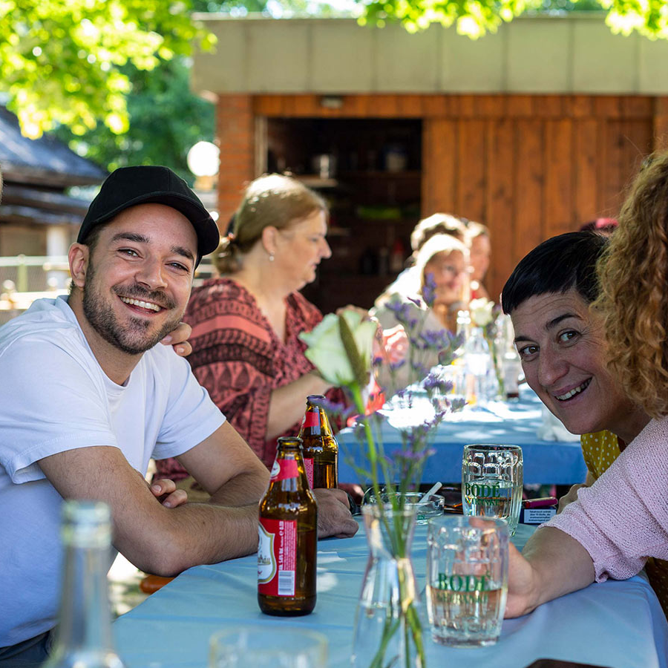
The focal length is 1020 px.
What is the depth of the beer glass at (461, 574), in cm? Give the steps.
Edge pixels: (466, 516), (466, 647)
True span ≈ 20.6 cm
Apparent span = 647 − 516 = 131 px
Distance from the camera = focal length × true span ÷ apparent span = 1020 × 20.6 ÷ 131 = 160.4 cm
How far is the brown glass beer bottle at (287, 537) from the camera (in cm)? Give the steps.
Edge pixels: (287, 437), (287, 616)
True span ≈ 30.6 cm
Apparent span = 616 − 437 = 179 px
Distance from the camera = focal length × true span ÷ apparent span = 1020 × 30.6 ÷ 179 = 174.4 cm
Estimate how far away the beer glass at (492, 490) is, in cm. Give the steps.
Edge pixels: (512, 445), (512, 536)
True span ≈ 20.9 cm
Apparent span = 536 − 445 = 91 px
Distance from the camera = focal length × true span ÷ apparent span = 1020 × 20.9 ÷ 91 = 234.3 cm
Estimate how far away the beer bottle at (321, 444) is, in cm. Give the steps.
Edge pixels: (311, 401), (324, 488)
True span ≈ 22.2 cm
Apparent span = √((324 − 311)² + (488 − 401)²) = 88 px
Distance from the camera = focal length × true span ÷ apparent span = 1020 × 22.2 ÷ 88 = 257.3 cm
